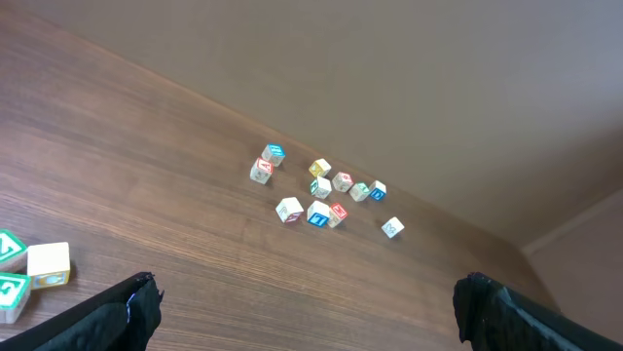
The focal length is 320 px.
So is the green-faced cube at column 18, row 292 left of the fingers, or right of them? Left.
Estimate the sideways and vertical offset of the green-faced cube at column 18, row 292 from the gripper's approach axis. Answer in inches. Left: 9.6 in / down: 5.1 in.
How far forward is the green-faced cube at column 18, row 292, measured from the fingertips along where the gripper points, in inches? Roughly 4.7 in.
